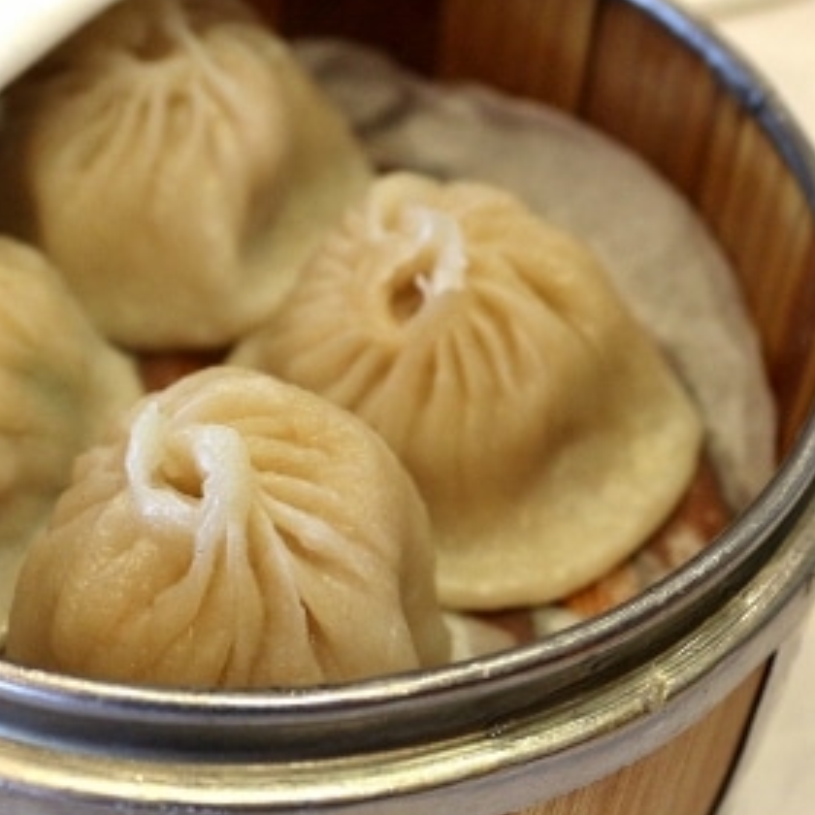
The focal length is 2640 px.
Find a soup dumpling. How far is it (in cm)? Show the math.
Position in the image: (490, 382)
Edge pixels: (350, 219), (635, 545)
Size in pixels = √((635 - 350)² + (545 - 219)²) = 433 px
Actual size ≈ 5.2 cm
Distance = focal length · actual size / size in pixels = 2640 · 5.2 / 433 = 31.7 cm
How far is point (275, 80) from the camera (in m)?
0.339
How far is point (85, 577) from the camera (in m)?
0.268
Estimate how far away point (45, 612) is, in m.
0.272
